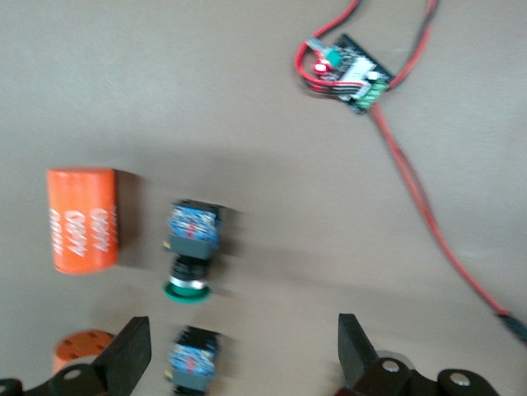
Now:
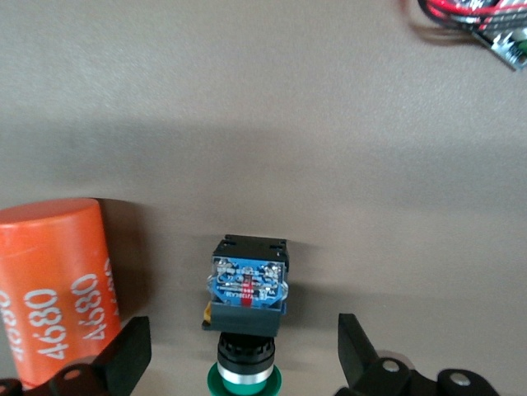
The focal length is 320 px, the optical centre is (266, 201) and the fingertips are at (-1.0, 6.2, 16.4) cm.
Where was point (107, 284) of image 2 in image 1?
[113, 220]
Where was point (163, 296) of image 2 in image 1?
[146, 235]
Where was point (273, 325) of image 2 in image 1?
[205, 252]
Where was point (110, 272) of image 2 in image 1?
[116, 214]
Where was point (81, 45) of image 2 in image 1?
[116, 79]
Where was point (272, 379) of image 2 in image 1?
[205, 290]
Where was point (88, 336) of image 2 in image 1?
[99, 247]
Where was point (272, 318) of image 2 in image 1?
[204, 247]
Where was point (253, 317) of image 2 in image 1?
[193, 245]
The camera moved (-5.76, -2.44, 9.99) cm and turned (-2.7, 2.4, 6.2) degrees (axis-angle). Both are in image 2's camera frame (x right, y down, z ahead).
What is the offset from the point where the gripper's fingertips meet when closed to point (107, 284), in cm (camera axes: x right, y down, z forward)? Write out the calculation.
Same point in image 1: (113, 220)
Lens distortion: small
With the camera's turn undone = (113, 220) rotated by (2.7, -2.4, -6.2) degrees = (99, 223)
Parallax in y = 223 − 284 = -61 px
Pixels from centre = 223 − 201 = 22 px
Depth = (focal length × move down − pixels from centre × move ahead) / parallax = (320 × (-2.44) − 22 × 9.99) / (-61) = (-780.8 − 219.78) / (-61) = -1000.58 / (-61) = 16.4 cm
Right of the camera = (x − centre x) × depth / focal length = (107 − 266) × 16.4 / 320 = -8.1 cm
Down from the camera = (y − centre y) × depth / focal length = (284 − 201) × 16.4 / 320 = 4.3 cm
Offset = (right, down, depth) − fingertips = (-8.1, 4.3, 16.4) − (-1.0, 6.2, 16.4) = (-7.1, -1.9, 0.0) cm
Would the fingertips close on that exact spot? no
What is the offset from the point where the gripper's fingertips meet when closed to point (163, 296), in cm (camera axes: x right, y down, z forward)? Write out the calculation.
Same point in image 1: (146, 235)
Lens distortion: small
With the camera's turn undone = (146, 235) rotated by (2.7, -2.4, -6.2) degrees = (135, 234)
Parallax in y = 234 − 296 = -62 px
Pixels from centre = 234 − 201 = 33 px
Depth = (focal length × move down − pixels from centre × move ahead) / parallax = (320 × (-2.44) − 33 × 9.99) / (-62) = (-780.8 − 329.67) / (-62) = -1110.47 / (-62) = 17.9 cm
Right of the camera = (x − centre x) × depth / focal length = (163 − 266) × 17.9 / 320 = -5.8 cm
Down from the camera = (y − centre y) × depth / focal length = (296 − 201) × 17.9 / 320 = 5.3 cm
Offset = (right, down, depth) − fingertips = (-5.8, 5.3, 17.9) − (-1.0, 6.2, 16.4) = (-4.8, -0.9, 1.5) cm
Would the fingertips close on that exact spot? no
